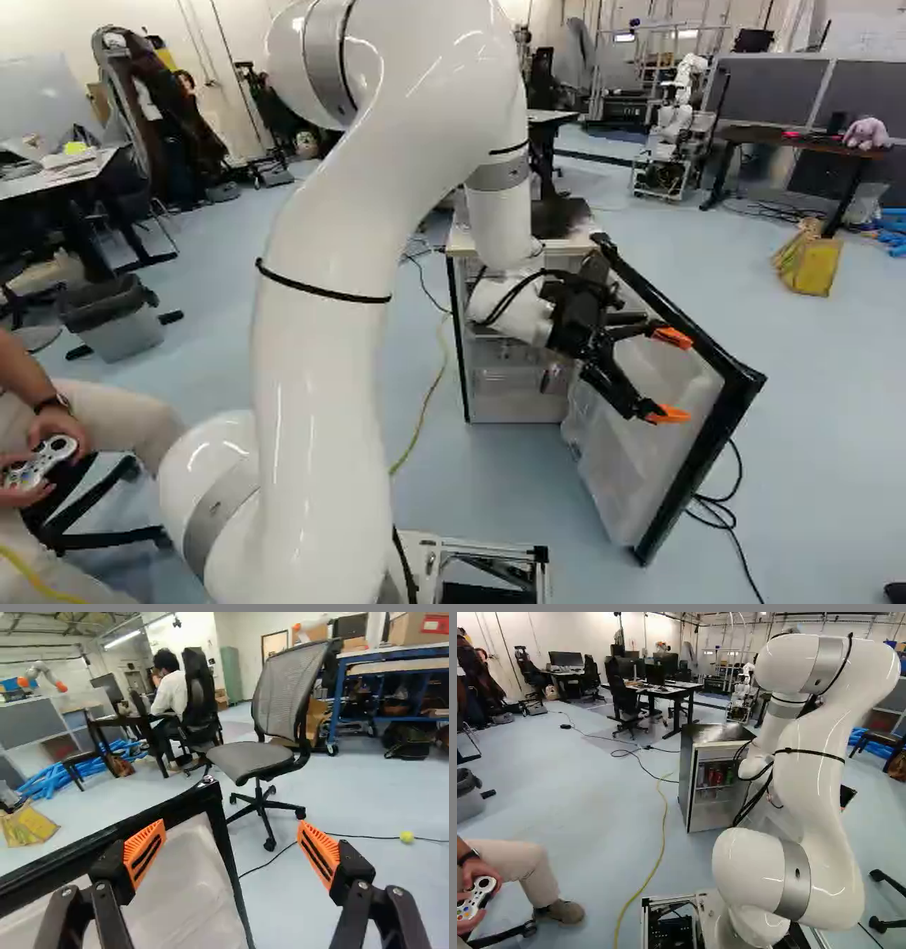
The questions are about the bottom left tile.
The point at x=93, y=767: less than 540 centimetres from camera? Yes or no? Yes
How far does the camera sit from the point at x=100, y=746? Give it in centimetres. 237.6 centimetres from the camera.
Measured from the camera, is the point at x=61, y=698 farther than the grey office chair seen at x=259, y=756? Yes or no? Yes
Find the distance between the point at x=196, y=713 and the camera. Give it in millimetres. The camera is 1614 millimetres from the point at x=196, y=713.
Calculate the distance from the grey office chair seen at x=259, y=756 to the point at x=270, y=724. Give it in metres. The distance is about 0.289 metres.
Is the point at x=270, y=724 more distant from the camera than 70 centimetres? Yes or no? Yes
